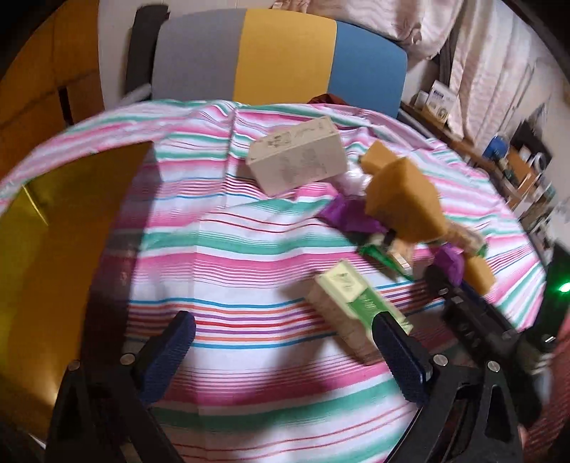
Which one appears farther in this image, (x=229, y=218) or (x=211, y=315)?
(x=229, y=218)

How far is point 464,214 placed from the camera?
11.88 inches

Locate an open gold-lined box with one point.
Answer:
[63,256]

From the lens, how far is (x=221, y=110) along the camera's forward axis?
1.101 feet

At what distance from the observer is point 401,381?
7.1 cm

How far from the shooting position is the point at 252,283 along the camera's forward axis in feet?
0.528

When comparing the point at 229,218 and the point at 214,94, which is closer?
the point at 229,218

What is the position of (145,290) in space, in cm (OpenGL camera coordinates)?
(-10.3, -3.1, -13.9)

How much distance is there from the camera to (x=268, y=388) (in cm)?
11.8

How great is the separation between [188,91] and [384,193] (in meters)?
0.898

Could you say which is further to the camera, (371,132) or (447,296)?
(371,132)

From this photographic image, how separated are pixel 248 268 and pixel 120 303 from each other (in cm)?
10.2

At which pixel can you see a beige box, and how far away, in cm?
[299, 156], 19.5 cm

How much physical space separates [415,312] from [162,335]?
0.190 metres

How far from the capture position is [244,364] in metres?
0.124

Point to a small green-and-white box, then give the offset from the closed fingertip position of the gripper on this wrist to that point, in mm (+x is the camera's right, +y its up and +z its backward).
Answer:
(351, 303), offset (41, 2, 6)

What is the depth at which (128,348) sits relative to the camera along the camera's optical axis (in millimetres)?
112

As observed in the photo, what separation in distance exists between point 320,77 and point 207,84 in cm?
44.8

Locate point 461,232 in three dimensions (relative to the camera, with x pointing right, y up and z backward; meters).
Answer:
(0.202, 0.019, -0.187)

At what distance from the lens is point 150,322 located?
12.6 centimetres
